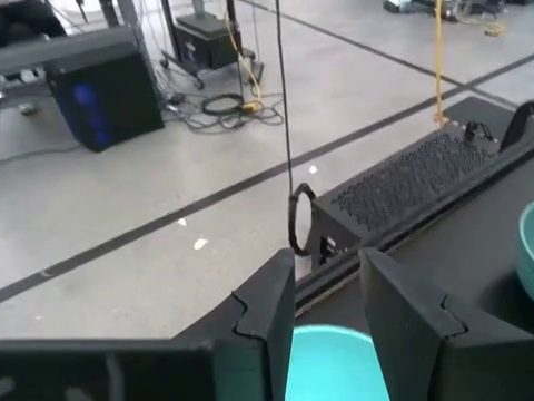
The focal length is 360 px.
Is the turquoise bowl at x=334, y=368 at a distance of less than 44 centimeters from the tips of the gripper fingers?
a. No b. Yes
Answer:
b. Yes
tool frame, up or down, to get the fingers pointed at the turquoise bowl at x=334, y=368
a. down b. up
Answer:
a. down
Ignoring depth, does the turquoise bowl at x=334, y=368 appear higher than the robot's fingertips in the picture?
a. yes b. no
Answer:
b. no
